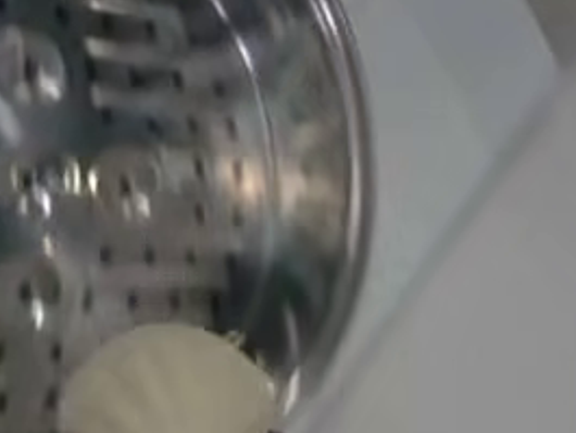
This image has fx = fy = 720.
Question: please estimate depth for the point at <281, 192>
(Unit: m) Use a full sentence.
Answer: From where the picture was taken, the point at <281, 192> is about 0.390 m away.

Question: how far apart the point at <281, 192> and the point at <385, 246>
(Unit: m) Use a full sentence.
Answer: The direct distance between the point at <281, 192> and the point at <385, 246> works out to 0.292 m.

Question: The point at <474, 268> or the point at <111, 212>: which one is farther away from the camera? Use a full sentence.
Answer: When the point at <474, 268> and the point at <111, 212> are compared by camera distance, the farther is the point at <474, 268>.

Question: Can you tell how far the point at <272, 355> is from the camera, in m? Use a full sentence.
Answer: From the lens, the point at <272, 355> is about 0.341 m away.

